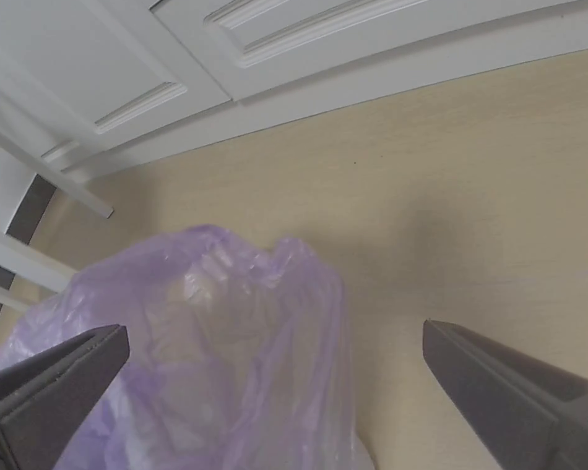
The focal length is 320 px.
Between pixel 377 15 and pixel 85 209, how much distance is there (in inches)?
33.22

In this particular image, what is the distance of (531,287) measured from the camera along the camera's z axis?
0.245 metres

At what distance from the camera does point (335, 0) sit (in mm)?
278

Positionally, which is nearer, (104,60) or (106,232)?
(104,60)

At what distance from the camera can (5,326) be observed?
76.7cm

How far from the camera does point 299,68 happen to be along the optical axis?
1.219 ft

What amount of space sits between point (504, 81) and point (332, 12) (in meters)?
0.226

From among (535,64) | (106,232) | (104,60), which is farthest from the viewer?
(106,232)

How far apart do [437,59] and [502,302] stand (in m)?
0.280

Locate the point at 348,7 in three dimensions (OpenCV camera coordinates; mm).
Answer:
(63, -238, 286)

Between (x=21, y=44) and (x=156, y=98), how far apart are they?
26.5 centimetres

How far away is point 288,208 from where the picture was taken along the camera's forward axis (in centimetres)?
42.1

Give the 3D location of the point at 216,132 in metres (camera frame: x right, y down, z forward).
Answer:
(-0.137, -0.180, 0.540)

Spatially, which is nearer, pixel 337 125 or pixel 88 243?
pixel 337 125

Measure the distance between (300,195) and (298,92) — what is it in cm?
15.0

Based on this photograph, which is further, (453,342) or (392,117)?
(392,117)

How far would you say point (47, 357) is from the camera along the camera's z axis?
0.212ft

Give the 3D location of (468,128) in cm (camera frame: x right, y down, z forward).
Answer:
(20.2, -11.3, 33.0)

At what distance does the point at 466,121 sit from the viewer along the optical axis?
0.333 metres

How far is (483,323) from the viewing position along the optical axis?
258 millimetres

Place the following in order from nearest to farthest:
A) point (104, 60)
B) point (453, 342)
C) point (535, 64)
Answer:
point (453, 342)
point (535, 64)
point (104, 60)

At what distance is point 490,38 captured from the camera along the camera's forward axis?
0.291m

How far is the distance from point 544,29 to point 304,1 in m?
0.278
